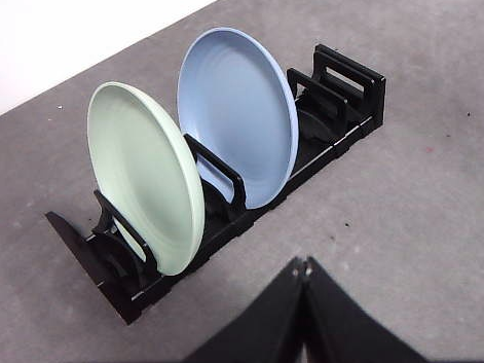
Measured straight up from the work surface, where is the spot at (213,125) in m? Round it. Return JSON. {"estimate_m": 0.07}
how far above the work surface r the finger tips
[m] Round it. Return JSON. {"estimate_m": 0.32}
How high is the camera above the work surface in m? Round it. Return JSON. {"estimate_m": 0.44}
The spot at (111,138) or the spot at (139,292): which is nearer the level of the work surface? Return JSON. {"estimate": "spot at (139,292)"}
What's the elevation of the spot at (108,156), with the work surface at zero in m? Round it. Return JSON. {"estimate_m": 0.08}
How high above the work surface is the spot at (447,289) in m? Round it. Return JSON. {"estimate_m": 0.00}
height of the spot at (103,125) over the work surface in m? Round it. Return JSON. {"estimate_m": 0.12}
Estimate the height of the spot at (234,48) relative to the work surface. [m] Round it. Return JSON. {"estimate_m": 0.16}
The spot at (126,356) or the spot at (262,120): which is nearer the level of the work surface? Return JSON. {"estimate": "spot at (126,356)"}
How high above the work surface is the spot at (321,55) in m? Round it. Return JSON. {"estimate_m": 0.07}
